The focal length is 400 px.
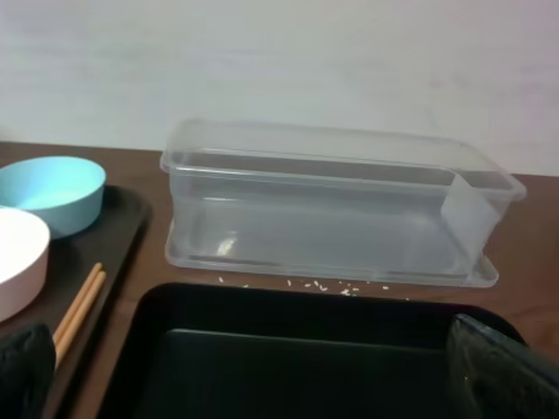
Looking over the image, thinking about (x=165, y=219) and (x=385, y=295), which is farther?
(x=165, y=219)

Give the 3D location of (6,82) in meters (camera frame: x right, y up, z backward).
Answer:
(-0.397, 0.186, -0.537)

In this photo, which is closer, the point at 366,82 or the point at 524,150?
the point at 366,82

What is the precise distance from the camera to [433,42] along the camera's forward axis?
1.814 ft

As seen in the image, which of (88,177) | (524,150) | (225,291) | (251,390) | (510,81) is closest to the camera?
(251,390)

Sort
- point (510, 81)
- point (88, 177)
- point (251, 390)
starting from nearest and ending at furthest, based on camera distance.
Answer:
point (251, 390) → point (88, 177) → point (510, 81)

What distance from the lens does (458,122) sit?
0.62 metres

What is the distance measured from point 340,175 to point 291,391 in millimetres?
221

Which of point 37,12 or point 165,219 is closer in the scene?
point 165,219

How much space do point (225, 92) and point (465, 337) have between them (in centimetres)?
53.2

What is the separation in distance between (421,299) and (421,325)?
63 mm

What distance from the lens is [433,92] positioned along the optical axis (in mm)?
589

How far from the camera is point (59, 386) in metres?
0.25

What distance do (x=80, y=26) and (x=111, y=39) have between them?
4.4 centimetres

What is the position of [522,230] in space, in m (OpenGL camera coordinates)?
(0.295, -0.025, -0.512)

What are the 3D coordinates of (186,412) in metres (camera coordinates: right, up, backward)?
(-0.060, -0.130, -0.249)

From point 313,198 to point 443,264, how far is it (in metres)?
0.16

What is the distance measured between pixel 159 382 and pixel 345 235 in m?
0.26

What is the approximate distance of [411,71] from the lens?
22.50 inches

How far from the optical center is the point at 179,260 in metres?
0.37

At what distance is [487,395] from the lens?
77mm

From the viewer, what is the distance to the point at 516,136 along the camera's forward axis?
634mm

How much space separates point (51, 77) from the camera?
1.769 feet
